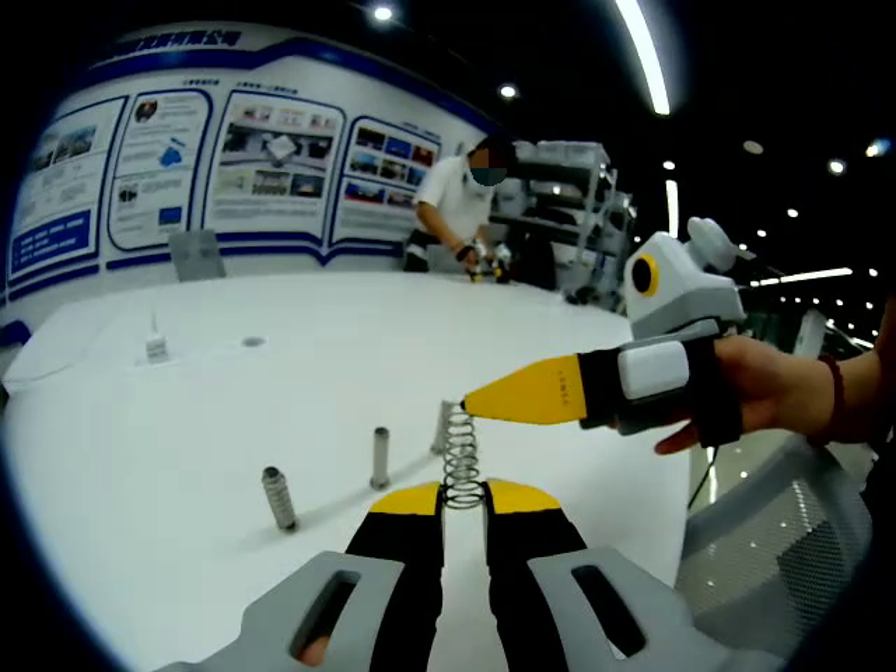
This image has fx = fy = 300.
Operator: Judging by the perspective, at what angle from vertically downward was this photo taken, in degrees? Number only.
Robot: 71
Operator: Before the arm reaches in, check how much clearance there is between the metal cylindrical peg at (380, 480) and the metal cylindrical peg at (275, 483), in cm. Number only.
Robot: 7
